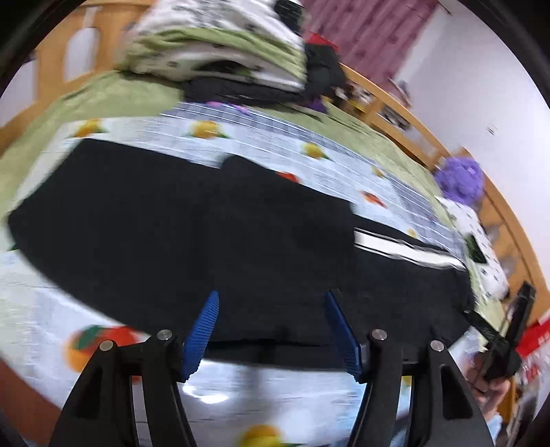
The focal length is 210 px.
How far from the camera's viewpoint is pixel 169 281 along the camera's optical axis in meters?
0.184

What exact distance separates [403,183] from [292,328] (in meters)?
0.765

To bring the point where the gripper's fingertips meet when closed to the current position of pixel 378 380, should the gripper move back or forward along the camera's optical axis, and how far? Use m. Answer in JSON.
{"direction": "back", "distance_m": 0.081}

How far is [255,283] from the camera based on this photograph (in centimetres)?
22.0

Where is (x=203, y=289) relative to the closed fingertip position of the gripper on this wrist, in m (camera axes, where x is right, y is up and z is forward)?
(-0.066, -0.014, 0.064)

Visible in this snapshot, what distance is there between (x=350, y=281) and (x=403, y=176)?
2.502 feet

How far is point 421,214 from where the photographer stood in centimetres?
57.7

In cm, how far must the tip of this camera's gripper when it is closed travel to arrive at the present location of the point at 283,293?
10.0

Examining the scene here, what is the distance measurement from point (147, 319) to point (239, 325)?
0.087m

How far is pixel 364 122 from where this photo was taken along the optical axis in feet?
3.277

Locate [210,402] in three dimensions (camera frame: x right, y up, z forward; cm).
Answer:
(-5.3, -14.1, 13.6)

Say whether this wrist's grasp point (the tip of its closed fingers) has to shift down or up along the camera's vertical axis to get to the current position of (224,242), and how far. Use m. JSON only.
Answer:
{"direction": "up", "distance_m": 0.030}

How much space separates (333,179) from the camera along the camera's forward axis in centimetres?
43.1

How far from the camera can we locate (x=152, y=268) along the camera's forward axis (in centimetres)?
18.3

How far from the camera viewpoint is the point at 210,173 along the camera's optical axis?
26.8 cm

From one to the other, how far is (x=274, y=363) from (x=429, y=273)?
0.404 metres

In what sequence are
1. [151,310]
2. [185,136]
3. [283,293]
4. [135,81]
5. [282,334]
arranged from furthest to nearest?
1. [135,81]
2. [185,136]
3. [283,293]
4. [282,334]
5. [151,310]

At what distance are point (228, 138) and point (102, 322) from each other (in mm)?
366

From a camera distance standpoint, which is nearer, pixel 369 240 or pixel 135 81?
pixel 369 240

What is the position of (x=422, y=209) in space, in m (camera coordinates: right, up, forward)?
(0.544, 0.104, 0.618)

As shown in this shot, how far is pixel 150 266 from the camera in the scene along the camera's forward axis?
183 mm

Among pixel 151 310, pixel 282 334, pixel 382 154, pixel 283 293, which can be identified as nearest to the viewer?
pixel 151 310

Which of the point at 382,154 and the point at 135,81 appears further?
the point at 382,154

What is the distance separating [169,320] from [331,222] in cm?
24.4

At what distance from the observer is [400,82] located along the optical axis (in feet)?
5.088

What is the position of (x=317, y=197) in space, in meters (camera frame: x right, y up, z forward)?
(0.069, 0.063, 0.312)

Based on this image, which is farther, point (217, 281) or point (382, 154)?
point (382, 154)
